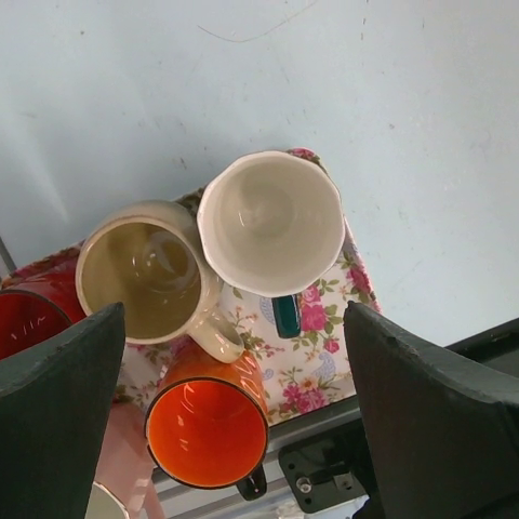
Q1. Trimming one side off the image so that the red mug located at 9,330 is cut out, which side goes, the left or right?
A1. Left

Q2. Does nudging the red mug located at 9,330 on its right side, as the camera sees it, move it farther or closer, relative to the beige mug located at 144,270?
A2. Farther

Q3. Turned a quarter turn counterclockwise, would the cream mug located at 270,222 sit above the beige mug located at 144,270 in the picture?
A3. Yes

